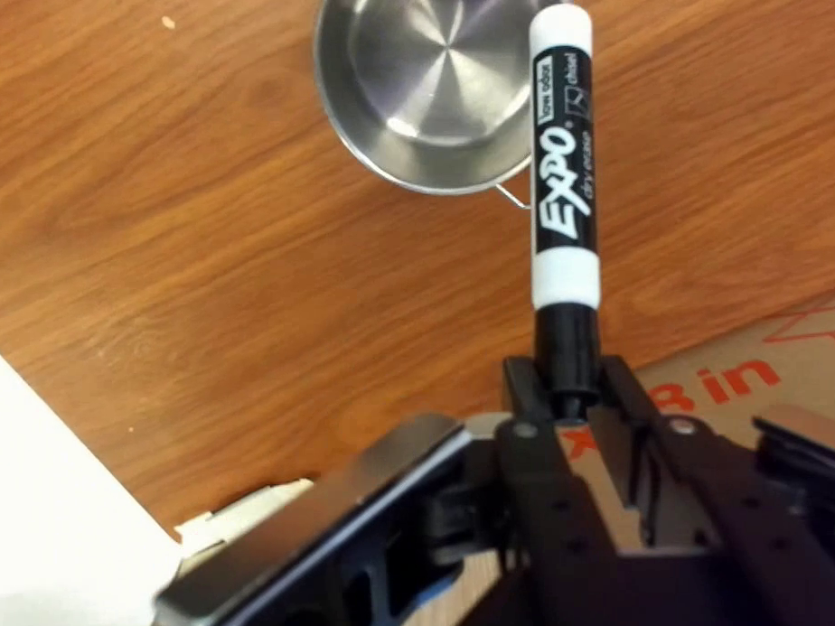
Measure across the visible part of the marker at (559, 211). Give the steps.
Physical size ≈ 1.6 cm
Edges: (532, 212), (594, 210)
Size in the image = √((594 − 532)² + (212 − 210)²) = 62 px
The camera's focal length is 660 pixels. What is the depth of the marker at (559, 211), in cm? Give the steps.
Distance from the camera = focal length × physical size / size in the image = 660 × 1.6 / 62 = 17.0 cm
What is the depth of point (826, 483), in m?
0.110
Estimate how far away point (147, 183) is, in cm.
33.5
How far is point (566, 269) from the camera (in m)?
0.163
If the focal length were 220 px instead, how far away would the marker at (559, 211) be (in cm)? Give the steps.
Distance from the camera = focal length × physical size / size in the image = 220 × 1.6 / 62 = 5.7 cm
